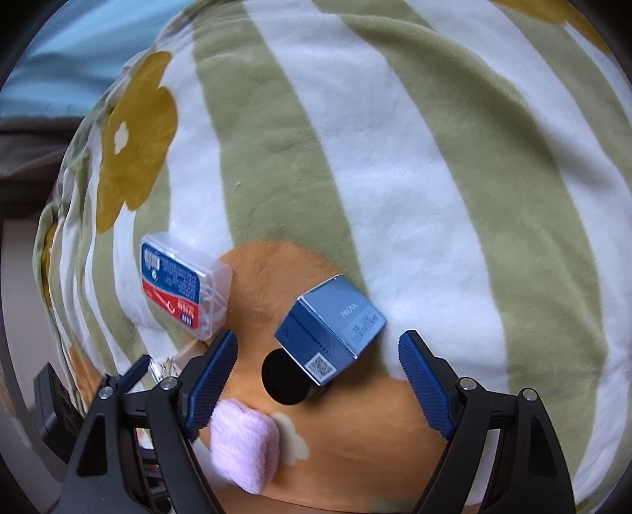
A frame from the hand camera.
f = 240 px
**Question:** Estimate how far from the lens point <303, 265> is. No need to be exact. Answer in a sentence.
**Answer:** The distance between the lens and point <303, 265> is 0.14 m.

**Question:** Is point <243, 297> at a shallower depth than point <421, 170>? Write 1 for yes and 0 for no.
**Answer:** 0

**Question:** Say the depth of point <219, 227>. No need to be exact. Answer in a sentence.
**Answer:** Judging by eye, point <219, 227> is 0.15 m from the camera.

**Question:** What is the depth value of point <176, 188>? No need to be exact. Answer in a sentence.
**Answer:** Looking through the camera, point <176, 188> is about 0.17 m away.

